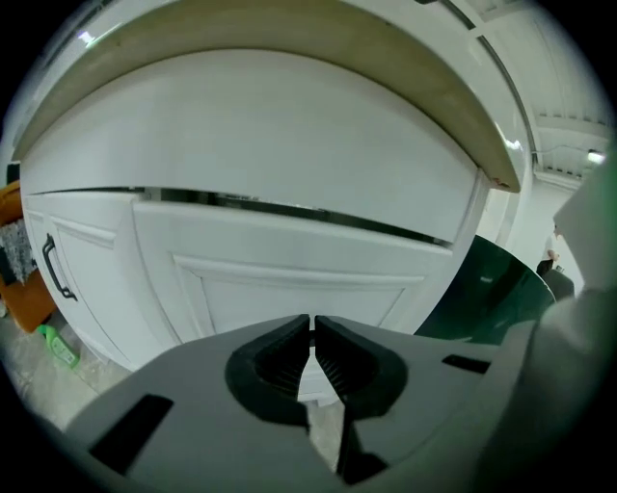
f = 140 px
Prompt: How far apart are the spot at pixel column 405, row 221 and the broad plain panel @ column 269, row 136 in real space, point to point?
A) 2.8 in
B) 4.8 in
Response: B

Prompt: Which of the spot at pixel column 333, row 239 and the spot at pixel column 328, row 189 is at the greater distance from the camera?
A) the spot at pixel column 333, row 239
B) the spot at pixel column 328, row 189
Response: A

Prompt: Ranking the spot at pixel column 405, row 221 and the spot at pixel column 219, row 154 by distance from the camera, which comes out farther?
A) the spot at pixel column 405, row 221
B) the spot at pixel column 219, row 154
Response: A

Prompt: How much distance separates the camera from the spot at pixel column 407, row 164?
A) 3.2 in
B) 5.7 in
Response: A

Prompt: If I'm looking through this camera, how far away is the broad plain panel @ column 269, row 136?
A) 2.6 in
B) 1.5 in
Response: A

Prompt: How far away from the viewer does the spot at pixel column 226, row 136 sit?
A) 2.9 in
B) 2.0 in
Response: A

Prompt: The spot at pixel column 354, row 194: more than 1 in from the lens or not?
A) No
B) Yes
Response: B

